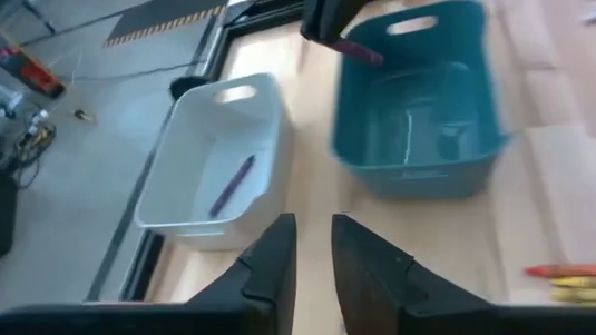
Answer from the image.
### In this picture, how far from the camera is the spot at (35,143)? Round it. Use a full sentence.
Looking through the camera, the spot at (35,143) is about 8 feet away.

### Length of the straight line joining the spot at (30,185) and the spot at (84,85)? Round it. Use a full sentence.
The distance of the spot at (30,185) from the spot at (84,85) is about 3 feet.

### Give me the depth of the spot at (84,85). Round it. Use a full sentence.
The spot at (84,85) has a depth from the camera of 9 feet.

### between the spot at (66,51) and the spot at (30,185) which is further from camera
Use a full sentence.
Comparing the spot at (30,185) and the spot at (66,51), the more distant object is the spot at (66,51).

### quick q: the spot at (116,22) under 8 feet from the cam?
no

### Work out which of the spot at (84,15) and the spot at (20,288) is closer to the camera. Use a full sentence.
Of the spot at (84,15) and the spot at (20,288), the shallower in depth is the spot at (20,288).

### How far is the spot at (35,143) away from the spot at (84,15)? Round it. Use a full sentence.
In the real scene, the spot at (35,143) and the spot at (84,15) are separated by 6 feet, point to point.

